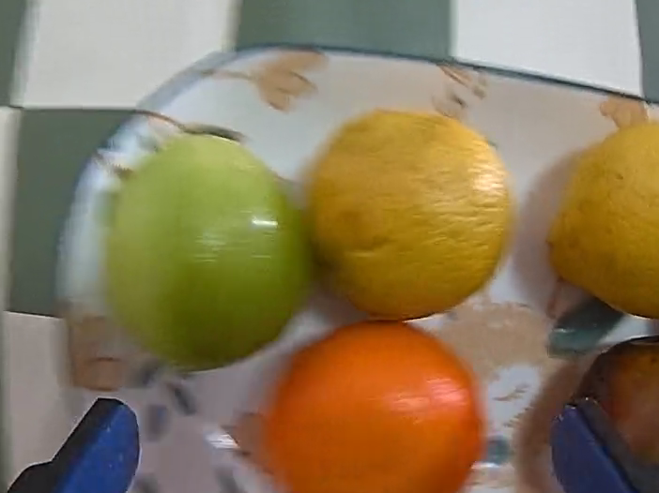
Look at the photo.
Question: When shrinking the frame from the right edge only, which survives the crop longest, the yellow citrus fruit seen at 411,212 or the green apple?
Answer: The green apple

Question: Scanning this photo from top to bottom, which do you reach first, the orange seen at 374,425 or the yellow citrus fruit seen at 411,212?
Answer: The yellow citrus fruit

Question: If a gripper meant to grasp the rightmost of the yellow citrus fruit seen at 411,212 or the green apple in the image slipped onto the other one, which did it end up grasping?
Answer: The green apple

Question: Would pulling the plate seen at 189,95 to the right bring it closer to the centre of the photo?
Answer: Yes

